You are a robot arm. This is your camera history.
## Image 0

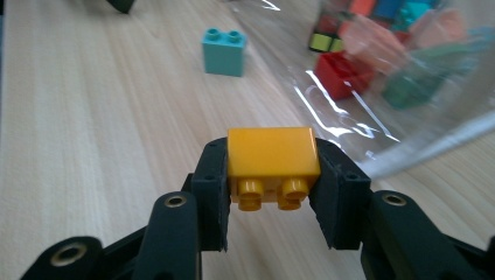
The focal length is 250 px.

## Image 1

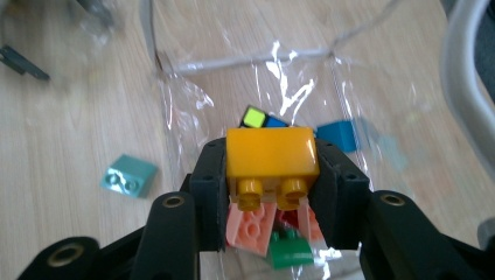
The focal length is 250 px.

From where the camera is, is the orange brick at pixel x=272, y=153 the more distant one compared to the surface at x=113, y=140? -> no
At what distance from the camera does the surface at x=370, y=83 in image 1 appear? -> 30.0 centimetres
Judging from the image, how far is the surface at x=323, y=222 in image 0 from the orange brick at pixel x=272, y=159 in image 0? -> 2.7 centimetres
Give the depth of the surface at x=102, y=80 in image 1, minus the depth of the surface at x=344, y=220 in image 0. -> 17.8 centimetres
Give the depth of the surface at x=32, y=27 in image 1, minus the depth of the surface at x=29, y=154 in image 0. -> 9.6 centimetres
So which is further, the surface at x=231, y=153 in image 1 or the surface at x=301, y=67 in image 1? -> the surface at x=301, y=67 in image 1
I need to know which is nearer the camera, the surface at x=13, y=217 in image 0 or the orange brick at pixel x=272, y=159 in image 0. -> the orange brick at pixel x=272, y=159 in image 0
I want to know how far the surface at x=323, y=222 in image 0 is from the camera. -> 8.4 centimetres
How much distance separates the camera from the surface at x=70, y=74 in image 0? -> 20.5 centimetres
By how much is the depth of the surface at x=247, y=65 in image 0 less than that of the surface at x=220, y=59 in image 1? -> 5.9 centimetres
